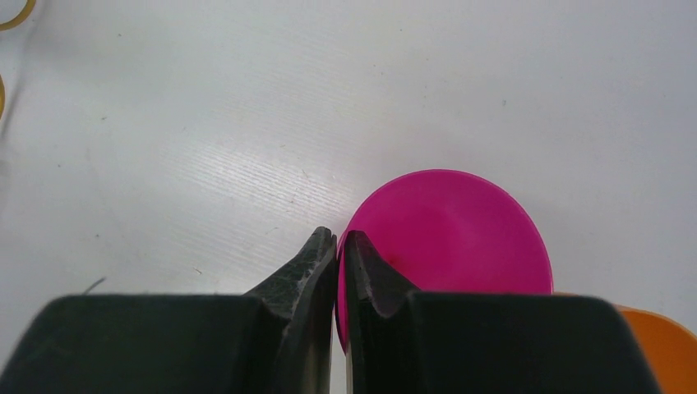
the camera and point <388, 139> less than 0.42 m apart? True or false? true
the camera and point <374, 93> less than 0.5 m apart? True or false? true
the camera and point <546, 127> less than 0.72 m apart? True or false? true
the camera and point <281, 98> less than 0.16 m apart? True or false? false
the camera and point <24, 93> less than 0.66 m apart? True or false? true
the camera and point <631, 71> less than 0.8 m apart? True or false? true
